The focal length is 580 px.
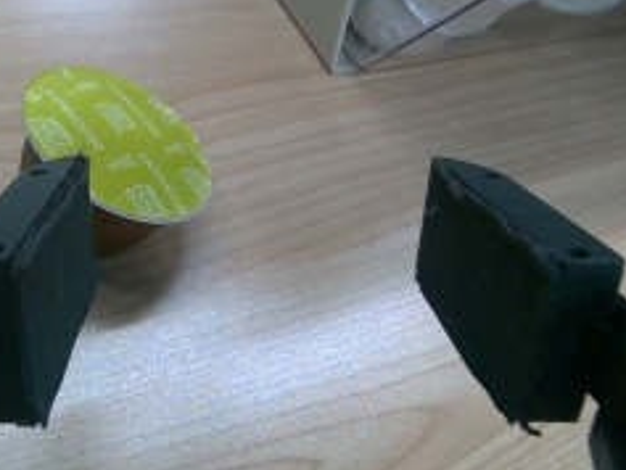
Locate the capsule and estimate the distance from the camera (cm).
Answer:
[117, 162], 13.3 cm

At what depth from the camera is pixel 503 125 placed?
0.251 m

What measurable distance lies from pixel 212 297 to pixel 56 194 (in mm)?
85

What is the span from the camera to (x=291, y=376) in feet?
0.527

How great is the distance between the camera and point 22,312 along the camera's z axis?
69 mm

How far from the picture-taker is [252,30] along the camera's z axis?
0.771 feet

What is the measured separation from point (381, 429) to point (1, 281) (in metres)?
0.120

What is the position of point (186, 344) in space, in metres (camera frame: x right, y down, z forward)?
(-0.035, 0.030, 0.155)

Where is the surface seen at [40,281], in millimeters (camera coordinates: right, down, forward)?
(-37, 6, 74)

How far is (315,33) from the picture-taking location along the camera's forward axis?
0.773 ft

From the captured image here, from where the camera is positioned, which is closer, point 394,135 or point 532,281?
point 532,281

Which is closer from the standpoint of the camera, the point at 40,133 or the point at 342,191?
the point at 40,133

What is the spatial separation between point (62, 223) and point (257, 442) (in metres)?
0.089

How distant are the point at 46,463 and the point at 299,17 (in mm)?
193

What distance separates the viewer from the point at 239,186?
19.0 centimetres

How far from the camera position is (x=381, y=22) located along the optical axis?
0.703 feet

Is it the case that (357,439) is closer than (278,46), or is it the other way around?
(357,439)

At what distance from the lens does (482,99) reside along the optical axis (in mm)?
256
